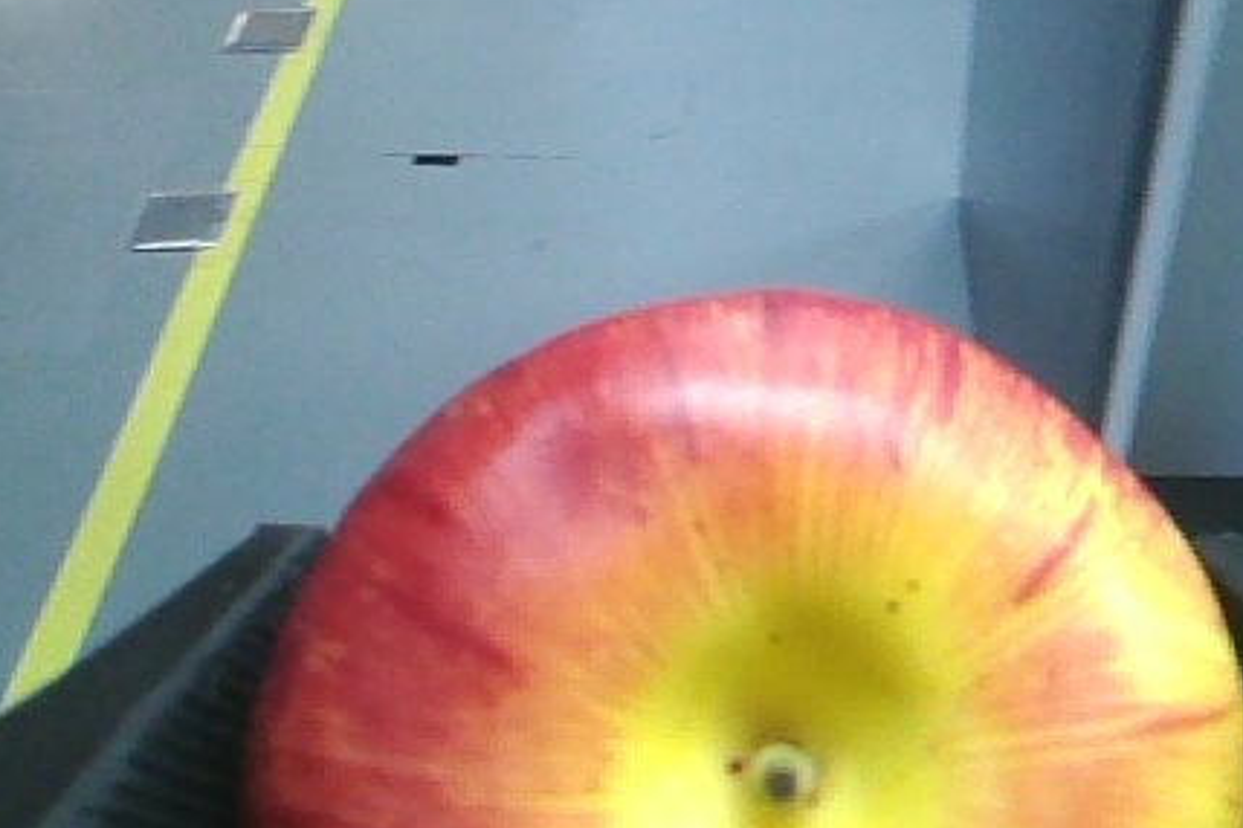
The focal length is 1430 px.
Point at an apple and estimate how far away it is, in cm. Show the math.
Pixel: (754, 664)
Edge pixels: (276, 654), (1232, 654)
Size in pixels = 1232 - 276 = 956 px
True size ~ 6.5 cm
Distance from the camera = focal length * true size / size in pixels = 1430 * 6.5 / 956 = 9.7 cm
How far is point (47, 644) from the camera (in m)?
1.469
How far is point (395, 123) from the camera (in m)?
2.056
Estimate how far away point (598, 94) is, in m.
2.086
